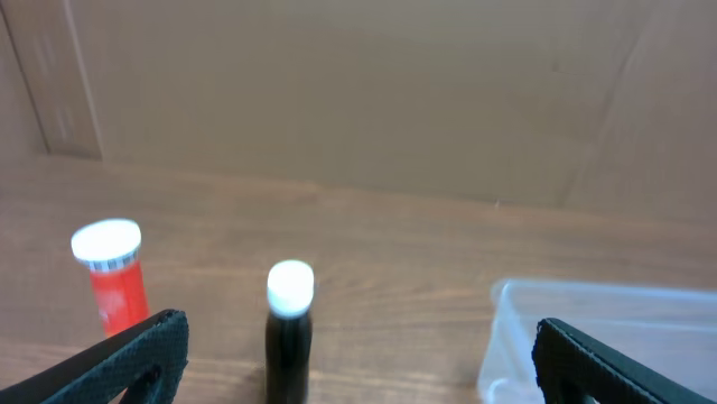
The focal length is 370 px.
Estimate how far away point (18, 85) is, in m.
0.562
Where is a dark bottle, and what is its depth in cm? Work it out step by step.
Location: (289, 284)
Endpoints: (265, 331), (311, 332)
Apparent span = √((311 − 265)² + (332 − 331)²) = 46 px
Physical span ≈ 3.0 cm
Distance = focal length × physical span / apparent span = 370 × 3.0 / 46 = 24.1 cm
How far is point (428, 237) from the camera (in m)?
0.517
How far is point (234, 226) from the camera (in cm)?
48.8
